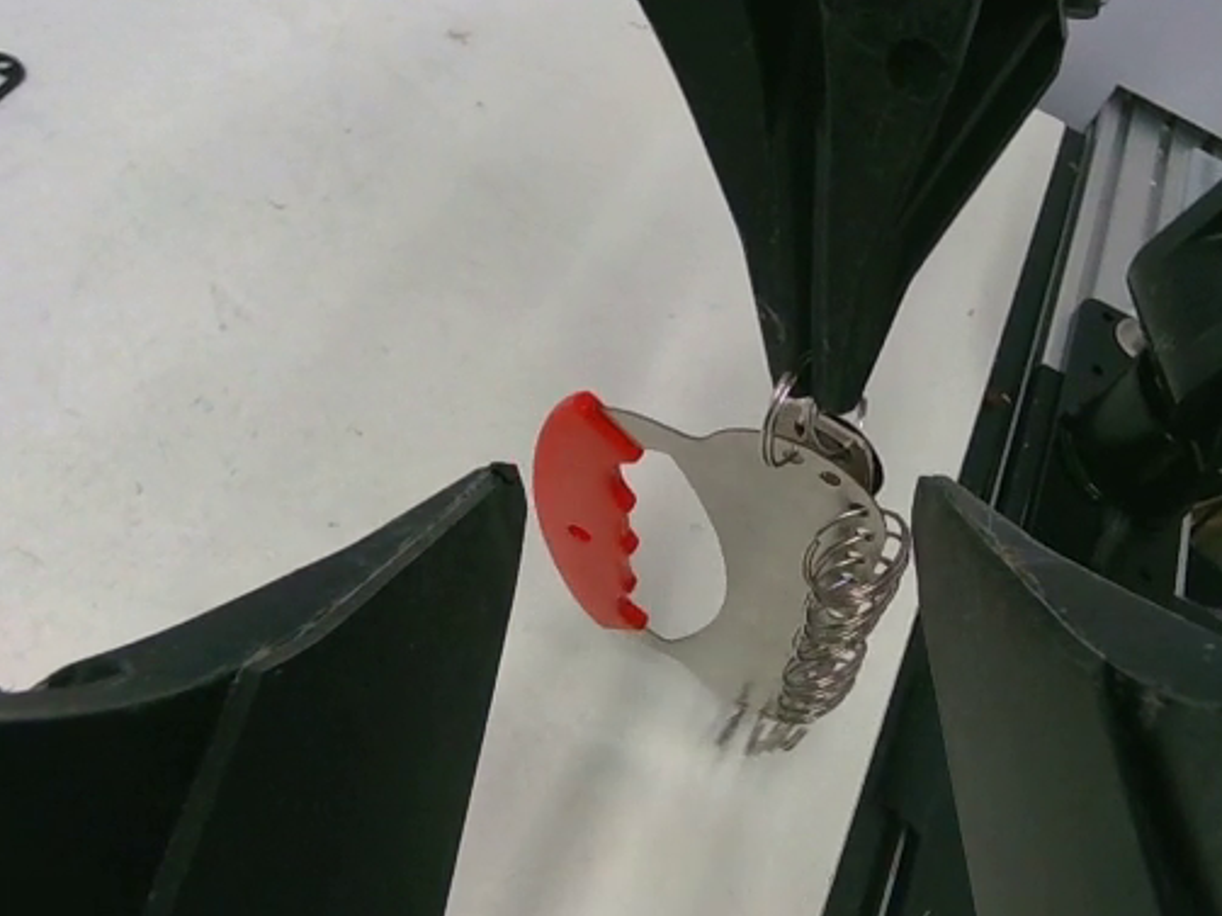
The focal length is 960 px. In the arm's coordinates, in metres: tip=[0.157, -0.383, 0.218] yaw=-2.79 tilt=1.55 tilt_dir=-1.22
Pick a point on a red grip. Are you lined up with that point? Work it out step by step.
Red grip: pixel (584, 499)
Spot straight below the gripper: (551, 806)
Offset right in the picture ≈ -0.012 m (measured parallel to the ground, though from here the point appears right of the landing spot)
Offset up in the picture ≈ 0.044 m
Picture right, in the arm's axes = (cos(yaw), sin(yaw)) = (cos(-2.79), sin(-2.79)) = (-0.939, -0.344)
Picture up, in the arm's axes = (-sin(yaw), cos(yaw)) = (0.344, -0.939)
Move = offset right × picture right + offset up × picture up = -0.012 × (-0.939, -0.344) + 0.044 × (0.344, -0.939) = (0.026, -0.037) m
New position = tip + move = (0.157, -0.383) + (0.026, -0.037) = (0.183, -0.420) m
Distance to move = √(0.026² + (-0.037)²) = 0.045 m
Lined up (within 0.02 m)? 0.045 ≥ 0.02, so no
